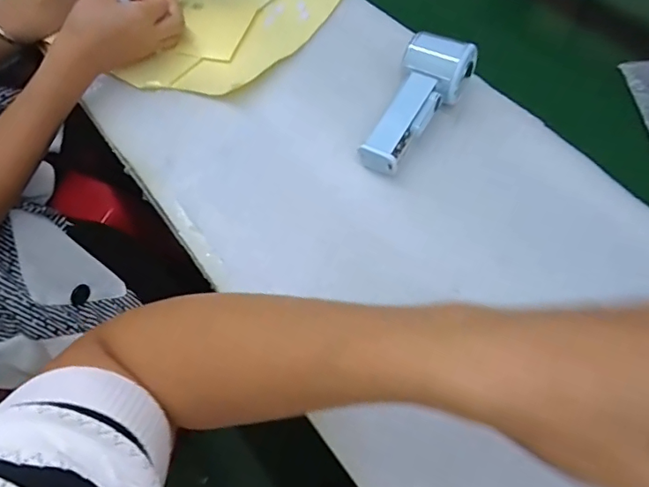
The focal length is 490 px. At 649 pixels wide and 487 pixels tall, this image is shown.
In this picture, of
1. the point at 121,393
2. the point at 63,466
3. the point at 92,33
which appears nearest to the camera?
the point at 63,466

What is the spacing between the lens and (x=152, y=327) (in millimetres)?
283

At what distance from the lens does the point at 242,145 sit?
48.3cm

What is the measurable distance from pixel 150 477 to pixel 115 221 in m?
0.592

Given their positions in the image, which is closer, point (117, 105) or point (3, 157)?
point (3, 157)

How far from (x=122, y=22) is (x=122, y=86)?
6.4 cm

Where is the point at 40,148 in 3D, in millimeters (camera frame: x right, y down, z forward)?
(-287, -96, 495)

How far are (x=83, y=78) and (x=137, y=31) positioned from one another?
7.5cm

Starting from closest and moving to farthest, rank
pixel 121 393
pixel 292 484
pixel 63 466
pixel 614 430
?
pixel 614 430
pixel 63 466
pixel 121 393
pixel 292 484

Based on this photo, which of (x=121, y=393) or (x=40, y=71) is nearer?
(x=121, y=393)

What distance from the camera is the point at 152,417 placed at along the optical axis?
0.815 ft

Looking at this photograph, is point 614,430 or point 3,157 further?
point 3,157

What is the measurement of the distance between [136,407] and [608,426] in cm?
20.6

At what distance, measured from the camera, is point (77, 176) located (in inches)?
28.68

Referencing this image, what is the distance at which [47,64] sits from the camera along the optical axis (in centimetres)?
48.3

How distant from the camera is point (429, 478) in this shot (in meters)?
0.323

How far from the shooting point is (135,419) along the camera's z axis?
0.239 metres

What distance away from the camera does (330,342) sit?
21.4cm

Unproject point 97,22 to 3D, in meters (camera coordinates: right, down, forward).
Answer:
(-0.228, -0.222, 0.495)

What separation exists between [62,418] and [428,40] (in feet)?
1.433

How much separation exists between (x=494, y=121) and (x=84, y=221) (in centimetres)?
57.4

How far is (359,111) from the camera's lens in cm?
51.3

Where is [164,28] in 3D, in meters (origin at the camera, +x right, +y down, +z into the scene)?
(-0.175, -0.234, 0.537)
